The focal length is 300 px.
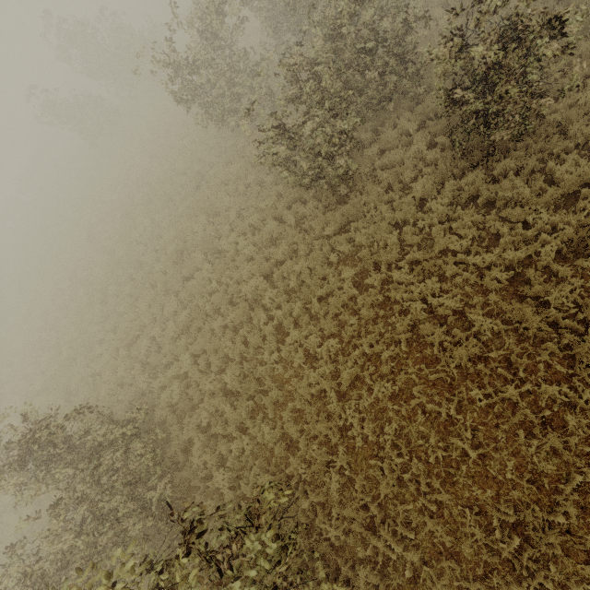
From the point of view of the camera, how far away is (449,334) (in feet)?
24.1

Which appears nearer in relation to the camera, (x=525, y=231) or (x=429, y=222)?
(x=525, y=231)

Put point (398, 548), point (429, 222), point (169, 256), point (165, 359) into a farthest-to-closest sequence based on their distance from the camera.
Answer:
point (169, 256) > point (165, 359) > point (429, 222) > point (398, 548)

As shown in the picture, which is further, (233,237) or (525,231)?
(233,237)

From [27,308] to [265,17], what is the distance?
22351mm

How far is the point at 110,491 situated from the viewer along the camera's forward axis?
7484mm

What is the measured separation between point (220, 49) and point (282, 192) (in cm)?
592

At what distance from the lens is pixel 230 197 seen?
46.0 ft

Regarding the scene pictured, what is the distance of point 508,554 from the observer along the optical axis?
17.3 feet

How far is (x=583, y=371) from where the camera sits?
18.7ft

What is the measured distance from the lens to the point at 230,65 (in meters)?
12.2

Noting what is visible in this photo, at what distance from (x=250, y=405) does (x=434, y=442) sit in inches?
198

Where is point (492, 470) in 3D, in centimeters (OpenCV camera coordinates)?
(400, 356, 597)

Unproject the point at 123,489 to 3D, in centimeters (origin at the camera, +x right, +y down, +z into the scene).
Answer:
(-471, 534, 809)

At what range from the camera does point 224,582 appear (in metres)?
3.92

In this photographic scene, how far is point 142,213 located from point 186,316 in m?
8.96

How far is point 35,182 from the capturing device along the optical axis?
108 feet

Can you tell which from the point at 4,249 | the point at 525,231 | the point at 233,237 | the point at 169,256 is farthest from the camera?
the point at 4,249

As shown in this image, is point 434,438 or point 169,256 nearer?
point 434,438

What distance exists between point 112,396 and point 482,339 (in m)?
13.2

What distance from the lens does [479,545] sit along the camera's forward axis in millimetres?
5645

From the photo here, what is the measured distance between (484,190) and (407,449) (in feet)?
22.9
